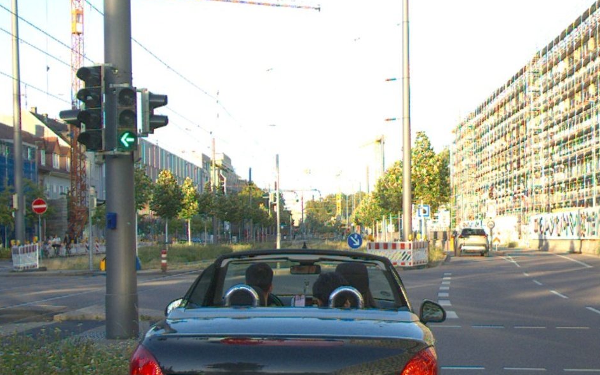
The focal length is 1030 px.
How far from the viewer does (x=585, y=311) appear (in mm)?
19519

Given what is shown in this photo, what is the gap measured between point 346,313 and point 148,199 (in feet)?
173

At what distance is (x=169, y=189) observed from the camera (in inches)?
2673

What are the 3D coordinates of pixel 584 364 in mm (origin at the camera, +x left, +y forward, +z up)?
(-3316, 11714, -1966)

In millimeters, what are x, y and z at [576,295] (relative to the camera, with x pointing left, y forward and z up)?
(-6694, 24329, -2494)

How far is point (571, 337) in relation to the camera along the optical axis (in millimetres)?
14703

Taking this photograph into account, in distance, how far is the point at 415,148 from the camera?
46699 millimetres

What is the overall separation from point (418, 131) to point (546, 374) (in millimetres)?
36786

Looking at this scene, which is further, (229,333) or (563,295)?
(563,295)

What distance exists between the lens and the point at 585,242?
70.6 meters

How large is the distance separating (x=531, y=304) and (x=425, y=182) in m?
25.0

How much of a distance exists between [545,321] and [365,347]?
13194 millimetres

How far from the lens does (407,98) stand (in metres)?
42.3

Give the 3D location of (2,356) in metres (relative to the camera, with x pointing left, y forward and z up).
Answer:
(2.42, 8.55, -1.32)

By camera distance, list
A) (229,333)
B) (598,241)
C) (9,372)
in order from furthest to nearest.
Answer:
(598,241), (9,372), (229,333)

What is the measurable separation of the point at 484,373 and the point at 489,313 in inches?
330

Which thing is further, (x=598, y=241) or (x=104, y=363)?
(x=598, y=241)

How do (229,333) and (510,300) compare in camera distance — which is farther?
(510,300)

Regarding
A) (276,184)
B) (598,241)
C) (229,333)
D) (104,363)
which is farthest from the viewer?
(598,241)

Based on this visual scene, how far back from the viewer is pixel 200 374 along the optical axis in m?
4.97

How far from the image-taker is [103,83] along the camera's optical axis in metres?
13.8

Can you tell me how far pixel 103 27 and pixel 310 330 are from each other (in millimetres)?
9995

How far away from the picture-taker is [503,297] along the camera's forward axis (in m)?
23.6
